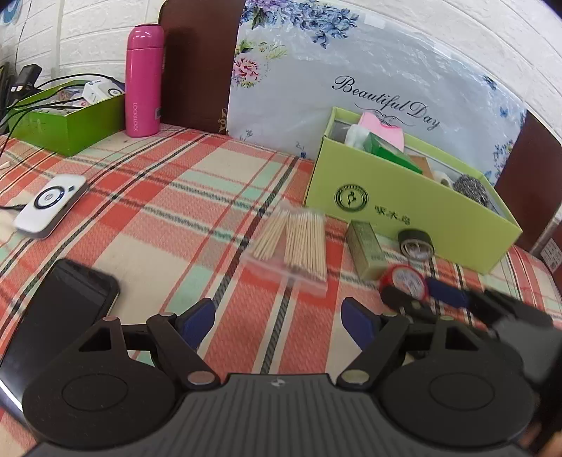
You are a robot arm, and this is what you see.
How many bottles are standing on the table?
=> Just one
Depth to the spot at (x=404, y=280), please. Use a full sentence.
=> Looking through the camera, the spot at (x=404, y=280) is about 22.1 cm away.
For this photo, is the pink bottle at (x=144, y=79) or the darker green box at (x=68, y=118) closer to the camera? Use a full sentence.
=> Comparing the pink bottle at (x=144, y=79) and the darker green box at (x=68, y=118), the smaller distance from the camera belongs to the darker green box.
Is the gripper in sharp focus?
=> No, the dark gripper in the foreground looks blurry.
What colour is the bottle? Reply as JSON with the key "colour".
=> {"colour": "pink"}
Which is nearer in depth, the floral board at (x=351, y=88) or the toothpicks at (x=295, y=243)? Use a full sentence.
=> Depth-wise, of the floral board at (x=351, y=88) and the toothpicks at (x=295, y=243), the nearer is the toothpicks.
What distance separates the spot at (x=404, y=280) from the darker green box at (x=68, y=118)? Reply in plain English.
=> Straight-line distance, the spot at (x=404, y=280) to the darker green box at (x=68, y=118): 46.9 cm.
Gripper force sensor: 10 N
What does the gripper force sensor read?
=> The gripper force sensor reads 10 N.
